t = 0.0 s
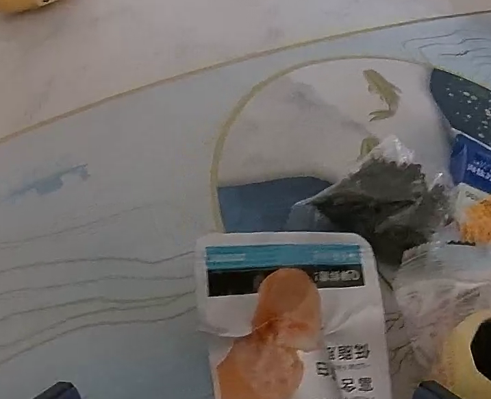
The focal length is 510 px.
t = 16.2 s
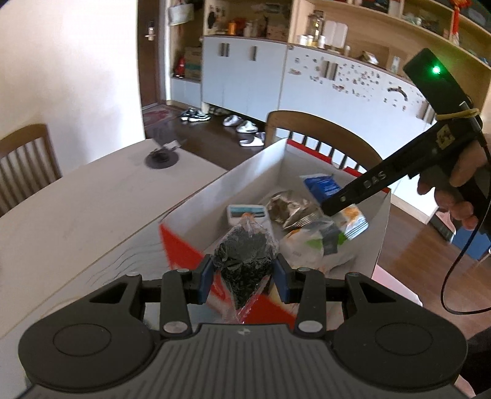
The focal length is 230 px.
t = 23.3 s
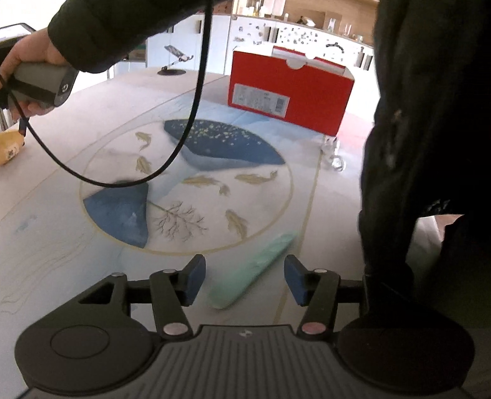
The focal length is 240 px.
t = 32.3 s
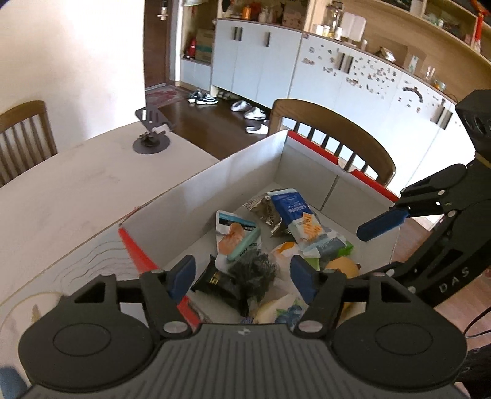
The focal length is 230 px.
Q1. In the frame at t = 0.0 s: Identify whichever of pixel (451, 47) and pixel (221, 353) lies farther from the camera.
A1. Pixel (451, 47).

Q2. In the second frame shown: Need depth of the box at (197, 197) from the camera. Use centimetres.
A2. 26.4 centimetres.

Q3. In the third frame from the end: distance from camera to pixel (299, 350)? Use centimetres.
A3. 4.9 centimetres.

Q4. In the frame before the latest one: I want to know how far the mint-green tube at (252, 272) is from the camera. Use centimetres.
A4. 16.7 centimetres.

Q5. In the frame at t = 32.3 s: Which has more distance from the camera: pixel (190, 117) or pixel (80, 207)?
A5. Pixel (190, 117).

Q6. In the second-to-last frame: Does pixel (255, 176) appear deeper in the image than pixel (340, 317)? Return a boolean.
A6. True

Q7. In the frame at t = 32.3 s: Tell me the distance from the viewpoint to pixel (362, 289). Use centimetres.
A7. 8.1 centimetres.

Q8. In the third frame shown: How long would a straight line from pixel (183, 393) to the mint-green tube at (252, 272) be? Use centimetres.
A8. 13.3 centimetres.

